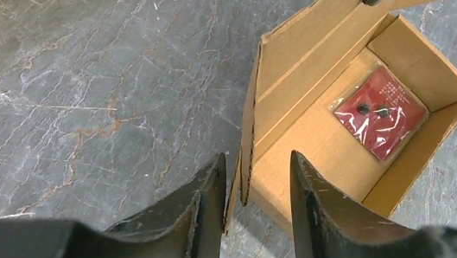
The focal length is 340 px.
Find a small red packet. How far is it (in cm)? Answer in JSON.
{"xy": [382, 112], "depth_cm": 30.0}
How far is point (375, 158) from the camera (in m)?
0.29
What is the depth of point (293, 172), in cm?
12.8
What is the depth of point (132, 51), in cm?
28.1
